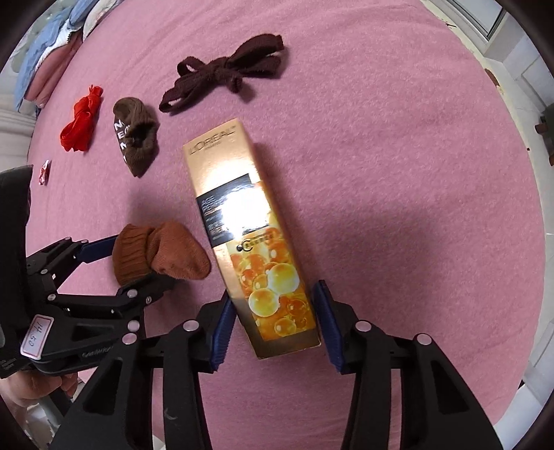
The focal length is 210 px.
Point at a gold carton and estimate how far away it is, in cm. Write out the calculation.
Position in the image: (249, 239)
Edge pixels: (215, 255), (283, 229)
Apparent size = √((283 − 215)² + (255 − 229)²) = 73 px
True size ≈ 3.6 cm
Depth = focal length × true size ÷ apparent size = 210 × 3.6 ÷ 73 = 10.4 cm
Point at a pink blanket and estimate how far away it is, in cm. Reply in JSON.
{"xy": [398, 173], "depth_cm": 11.0}
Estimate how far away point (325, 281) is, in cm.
12.4
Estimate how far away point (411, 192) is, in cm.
10.9
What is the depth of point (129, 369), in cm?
4.6
